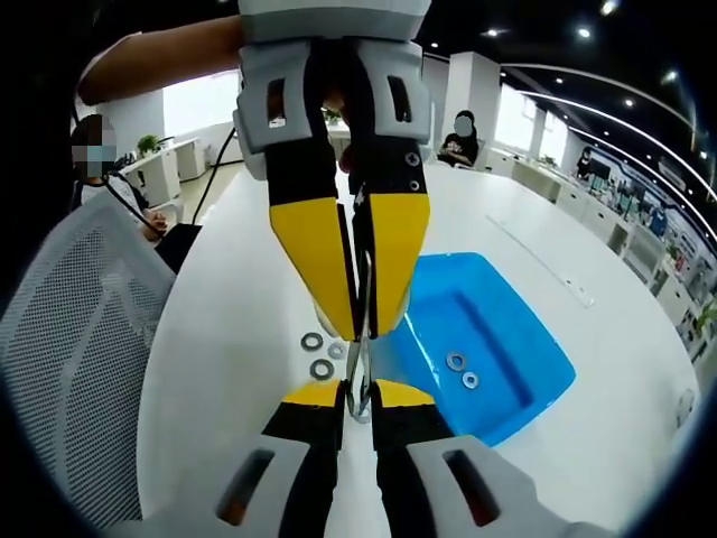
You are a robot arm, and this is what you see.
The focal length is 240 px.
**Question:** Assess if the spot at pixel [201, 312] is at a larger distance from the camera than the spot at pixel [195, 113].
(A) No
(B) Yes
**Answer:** (A) No

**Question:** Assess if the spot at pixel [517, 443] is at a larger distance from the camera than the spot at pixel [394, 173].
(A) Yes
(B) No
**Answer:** (A) Yes

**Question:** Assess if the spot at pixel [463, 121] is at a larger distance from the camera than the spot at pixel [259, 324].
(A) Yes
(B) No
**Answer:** (A) Yes

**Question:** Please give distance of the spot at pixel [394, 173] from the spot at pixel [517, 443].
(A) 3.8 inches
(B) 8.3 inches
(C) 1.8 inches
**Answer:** (B) 8.3 inches

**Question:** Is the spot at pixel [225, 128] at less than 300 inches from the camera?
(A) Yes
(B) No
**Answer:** (A) Yes

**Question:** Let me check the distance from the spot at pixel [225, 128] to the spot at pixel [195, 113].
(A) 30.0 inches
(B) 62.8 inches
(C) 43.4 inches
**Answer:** (A) 30.0 inches

